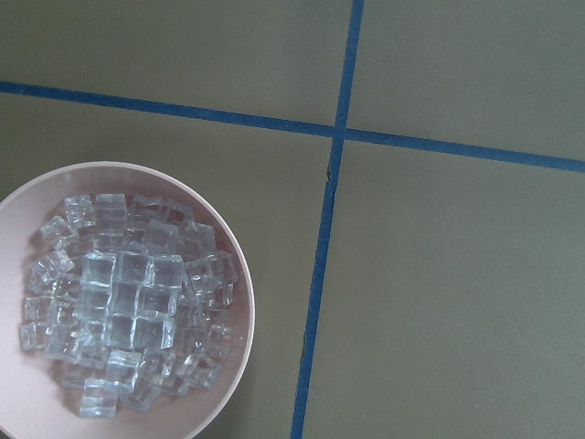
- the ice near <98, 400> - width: 25 millimeters
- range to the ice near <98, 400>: 323 millimeters
